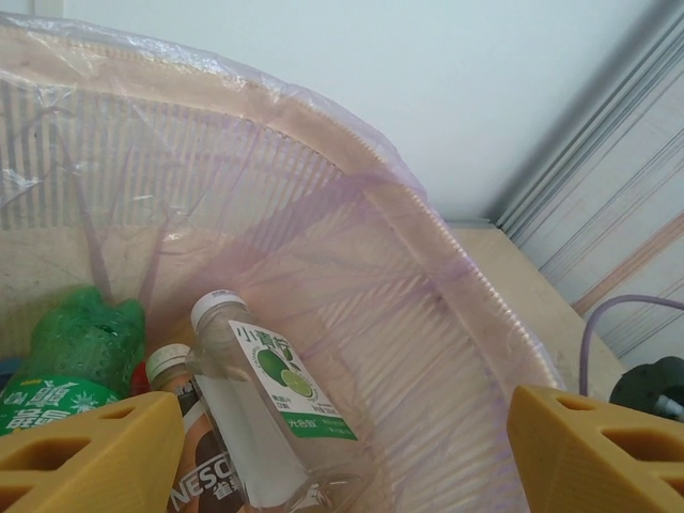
Prompt: If you rotated this photo by 180 degrees, would the white cap at [215, 298] be the higher of the two, compared with the brown Nescafe bottle at [205, 483]?
Response: no

Prompt: To slide the green plastic Sprite bottle at [87, 342] toward the centre of the photo, which side of it should I push, right or left?
Response: left

Prompt: Sweeping across the image from its left edge, which of the green plastic Sprite bottle at [87, 342] or the white cap at [215, 298] would the gripper draw level with first?
Response: the green plastic Sprite bottle

Prompt: If the brown Nescafe bottle at [205, 483] were slid left in the camera's view with the gripper held still, would the two get closer?
Response: no

Prompt: Of right or left, which half of the picture lacks the white cap at [215, 298]?
Response: right

